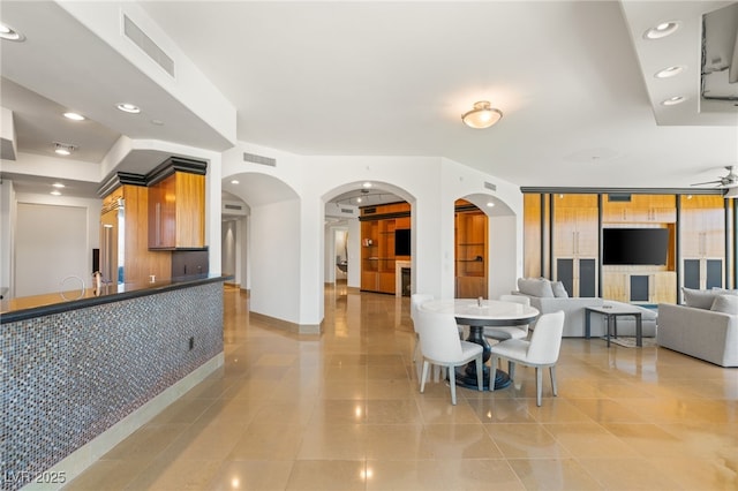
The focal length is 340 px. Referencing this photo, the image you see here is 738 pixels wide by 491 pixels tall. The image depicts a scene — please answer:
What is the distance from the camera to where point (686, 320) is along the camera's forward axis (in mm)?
4805

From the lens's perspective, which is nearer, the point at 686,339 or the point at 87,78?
the point at 87,78

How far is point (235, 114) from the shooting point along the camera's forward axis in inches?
158

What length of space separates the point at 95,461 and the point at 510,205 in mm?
8187

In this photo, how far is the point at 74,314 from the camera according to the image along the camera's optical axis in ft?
7.36

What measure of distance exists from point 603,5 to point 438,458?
3287 millimetres

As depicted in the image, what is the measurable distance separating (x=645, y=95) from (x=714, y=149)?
340 cm

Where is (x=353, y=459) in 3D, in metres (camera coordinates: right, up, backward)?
(-0.11, -1.51, -2.40)

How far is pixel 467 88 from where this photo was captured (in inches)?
135

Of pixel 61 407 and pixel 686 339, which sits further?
pixel 686 339

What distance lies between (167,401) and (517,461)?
3.04 meters

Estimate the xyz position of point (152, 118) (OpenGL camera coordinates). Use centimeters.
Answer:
(-211, 124, -332)

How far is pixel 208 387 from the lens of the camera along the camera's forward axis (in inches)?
143

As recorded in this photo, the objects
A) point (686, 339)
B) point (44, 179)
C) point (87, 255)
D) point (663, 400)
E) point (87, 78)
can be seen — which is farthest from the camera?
point (87, 255)

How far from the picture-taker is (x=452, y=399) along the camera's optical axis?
3.26 meters

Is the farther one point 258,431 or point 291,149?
point 291,149

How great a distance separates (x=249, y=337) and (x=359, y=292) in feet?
21.8

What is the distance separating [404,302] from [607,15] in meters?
8.16

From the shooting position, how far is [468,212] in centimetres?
1008

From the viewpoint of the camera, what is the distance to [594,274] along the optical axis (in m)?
8.64

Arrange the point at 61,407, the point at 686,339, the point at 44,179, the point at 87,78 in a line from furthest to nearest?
the point at 44,179 > the point at 686,339 > the point at 87,78 > the point at 61,407

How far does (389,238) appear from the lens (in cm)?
1195

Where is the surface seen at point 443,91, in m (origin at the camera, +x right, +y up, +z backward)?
(0.77, 1.60, -3.52)
